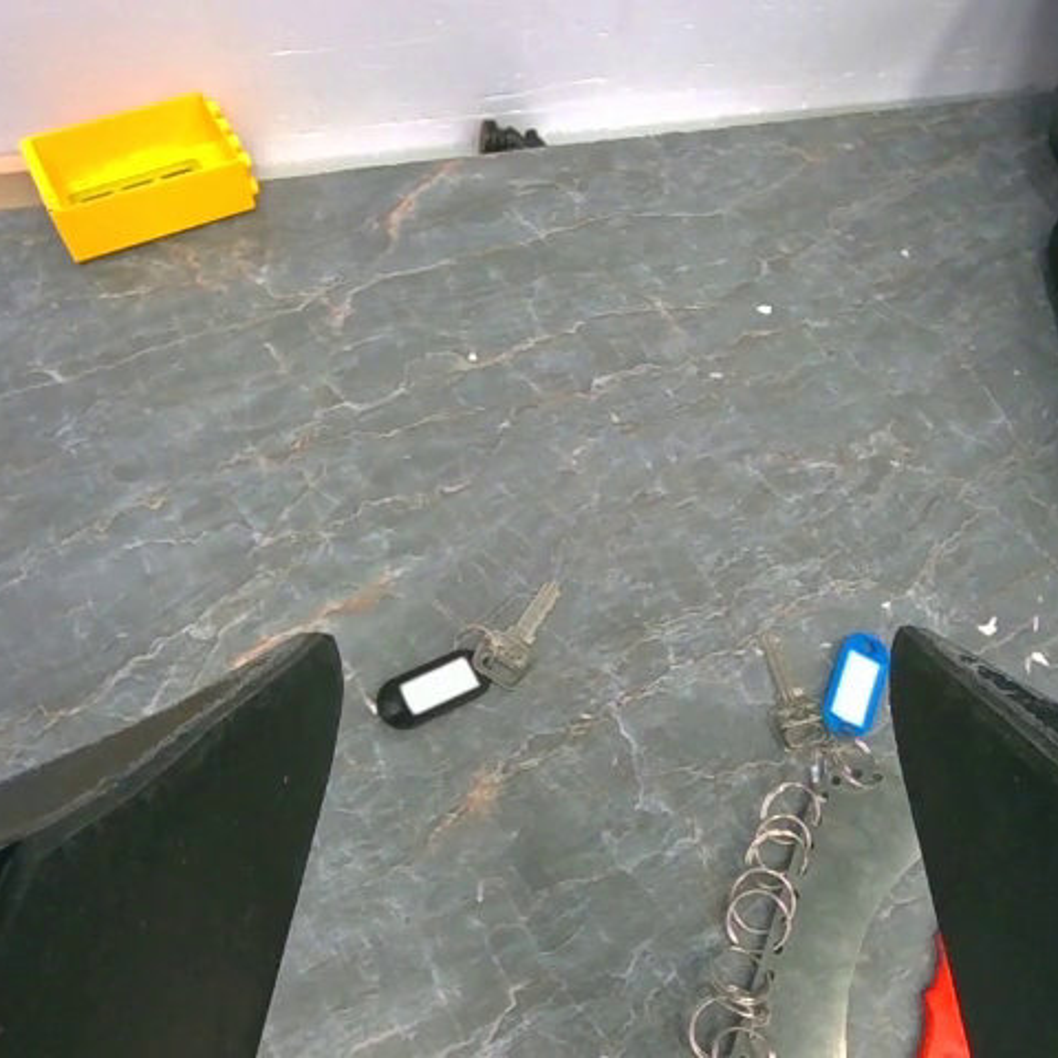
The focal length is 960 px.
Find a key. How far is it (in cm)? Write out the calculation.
Location: (799, 732)
Edge pixels: (773, 637), (804, 745)
Size in pixels = sqrt((804 - 773)^2 + (745 - 637)^2) = 112 px
Actual size ≈ 4.7 cm
Distance from the camera = focal length * actual size / size in pixels = 960 * 4.7 / 112 = 40.3 cm
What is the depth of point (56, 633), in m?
0.39
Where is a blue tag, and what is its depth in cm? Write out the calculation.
Location: (858, 682)
Edge pixels: (843, 734), (872, 634)
Size in pixels = sqrt((872 - 843)^2 + (734 - 634)^2) = 104 px
Actual size ≈ 4.6 cm
Distance from the camera = focal length * actual size / size in pixels = 960 * 4.6 / 104 = 42.5 cm
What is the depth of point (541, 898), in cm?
35.2
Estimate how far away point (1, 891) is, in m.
0.07
